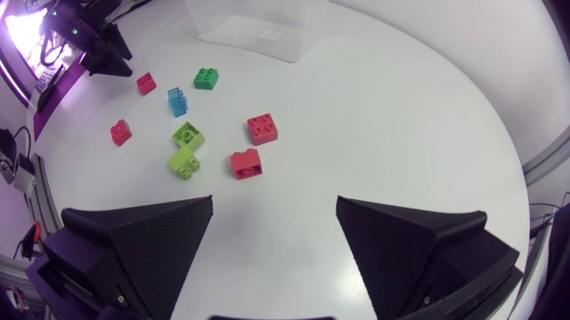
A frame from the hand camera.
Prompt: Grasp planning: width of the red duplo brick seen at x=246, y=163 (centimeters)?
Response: 3.1 cm

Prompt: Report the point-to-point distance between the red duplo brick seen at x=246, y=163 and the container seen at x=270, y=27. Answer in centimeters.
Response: 22.4 cm

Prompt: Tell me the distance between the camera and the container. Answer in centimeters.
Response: 28.4 cm

